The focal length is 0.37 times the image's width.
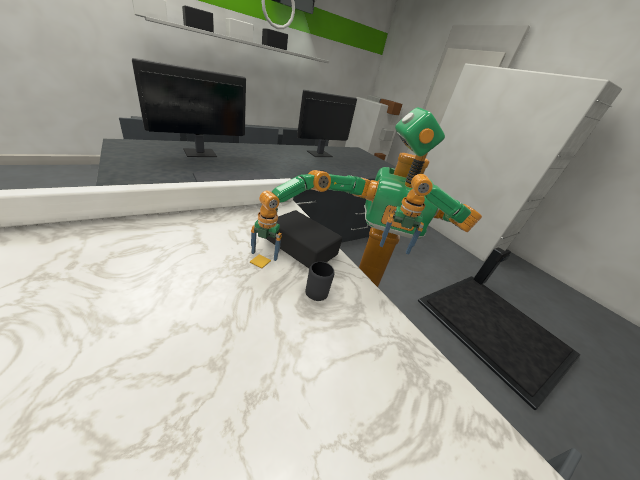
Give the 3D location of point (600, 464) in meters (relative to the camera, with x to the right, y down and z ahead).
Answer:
(1.516, 1.213, 1.388)

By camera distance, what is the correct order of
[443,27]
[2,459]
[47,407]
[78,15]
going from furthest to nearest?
[443,27] → [78,15] → [47,407] → [2,459]

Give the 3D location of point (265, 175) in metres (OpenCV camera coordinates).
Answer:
(-0.404, -0.478, 1.905)

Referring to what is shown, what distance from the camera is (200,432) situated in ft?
1.743

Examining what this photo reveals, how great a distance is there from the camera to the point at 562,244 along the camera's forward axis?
284.2 cm

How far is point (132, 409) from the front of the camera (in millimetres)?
542

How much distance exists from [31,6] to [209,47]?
5.124ft

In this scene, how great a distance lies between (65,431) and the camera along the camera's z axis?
495 millimetres

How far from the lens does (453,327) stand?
197.6 centimetres

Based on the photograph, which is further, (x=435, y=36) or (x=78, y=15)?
(x=435, y=36)

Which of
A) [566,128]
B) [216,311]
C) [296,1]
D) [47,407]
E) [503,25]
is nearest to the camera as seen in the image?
[47,407]

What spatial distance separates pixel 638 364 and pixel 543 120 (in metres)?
2.150

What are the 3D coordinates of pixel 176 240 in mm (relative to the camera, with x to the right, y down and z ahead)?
(-567, 2, 1016)

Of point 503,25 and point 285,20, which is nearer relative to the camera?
point 503,25

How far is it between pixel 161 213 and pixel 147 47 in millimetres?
3023

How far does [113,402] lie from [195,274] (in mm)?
409

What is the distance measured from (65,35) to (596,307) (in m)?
6.033

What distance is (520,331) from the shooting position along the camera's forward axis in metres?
2.049

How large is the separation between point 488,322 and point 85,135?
15.428ft

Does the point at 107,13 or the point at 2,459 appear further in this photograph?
the point at 107,13

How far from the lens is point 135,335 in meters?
0.673

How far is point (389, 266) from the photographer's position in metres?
2.532

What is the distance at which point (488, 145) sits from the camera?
2.699 m
